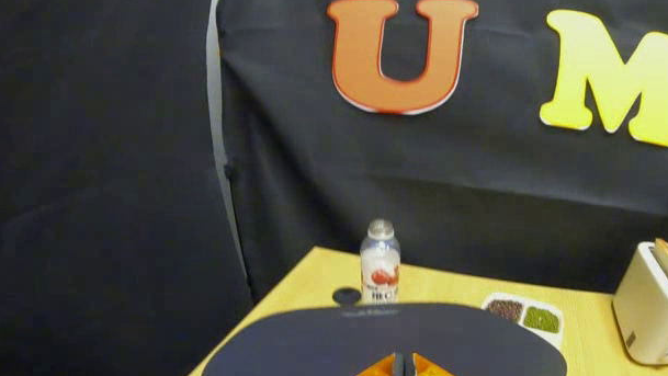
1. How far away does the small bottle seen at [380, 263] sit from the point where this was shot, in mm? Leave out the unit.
498
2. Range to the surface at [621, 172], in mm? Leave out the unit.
540
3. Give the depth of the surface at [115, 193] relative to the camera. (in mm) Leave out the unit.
667
